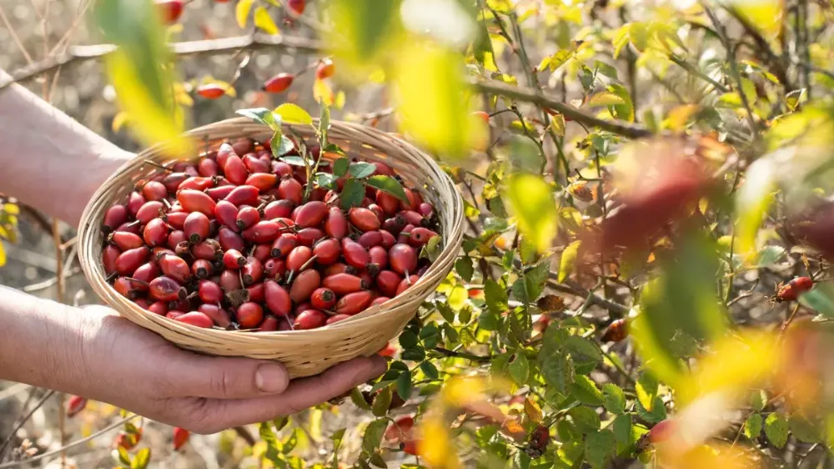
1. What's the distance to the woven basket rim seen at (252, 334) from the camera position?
691 millimeters
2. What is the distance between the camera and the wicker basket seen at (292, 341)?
688 millimeters
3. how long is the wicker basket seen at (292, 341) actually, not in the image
234 millimeters
